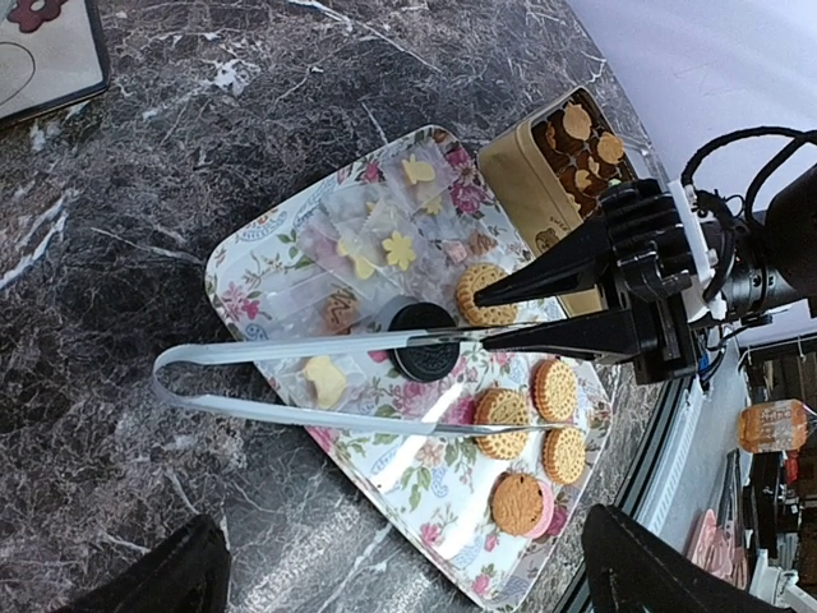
Query: Where would you grab the golden cookie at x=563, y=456, its left or right side, to pull it in toward the middle of the image?
Result: Left.
Query: If the robot turned its wrist camera as little as possible so that the golden cookie just slipped out of view, would it turn right or left?
Result: Left.
